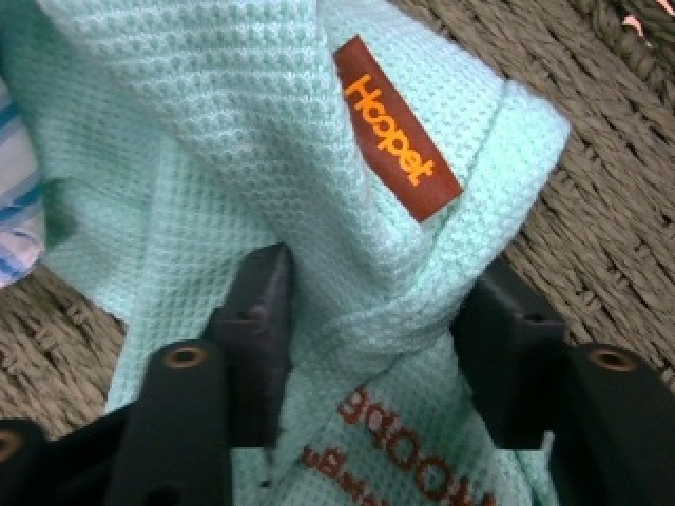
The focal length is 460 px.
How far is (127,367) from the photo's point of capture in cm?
9.9

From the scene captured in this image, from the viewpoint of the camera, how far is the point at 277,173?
76mm

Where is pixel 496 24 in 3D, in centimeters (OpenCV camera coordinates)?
(4.1, -6.0, 11.9)

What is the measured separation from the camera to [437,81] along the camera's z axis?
78 millimetres

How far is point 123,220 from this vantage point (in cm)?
9.5

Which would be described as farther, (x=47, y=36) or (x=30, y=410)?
(x=30, y=410)

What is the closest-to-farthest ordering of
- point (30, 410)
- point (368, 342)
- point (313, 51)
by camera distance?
point (313, 51), point (368, 342), point (30, 410)

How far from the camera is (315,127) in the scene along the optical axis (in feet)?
0.218

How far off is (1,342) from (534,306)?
0.425ft

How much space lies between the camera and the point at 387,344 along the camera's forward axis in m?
0.083

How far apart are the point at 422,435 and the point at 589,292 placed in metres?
0.062

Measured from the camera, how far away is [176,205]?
0.288 ft

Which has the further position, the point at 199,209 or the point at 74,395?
the point at 74,395

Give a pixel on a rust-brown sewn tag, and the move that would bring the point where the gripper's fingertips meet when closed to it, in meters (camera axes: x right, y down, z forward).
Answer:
(395, 129), offset (0.002, -0.027, -0.039)

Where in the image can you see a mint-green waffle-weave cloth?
(199, 159)

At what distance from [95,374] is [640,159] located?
152mm

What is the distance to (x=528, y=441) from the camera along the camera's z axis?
75 millimetres

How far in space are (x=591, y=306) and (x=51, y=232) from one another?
13.8 cm

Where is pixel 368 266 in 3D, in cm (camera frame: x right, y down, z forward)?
(0.5, 0.2, 7.6)
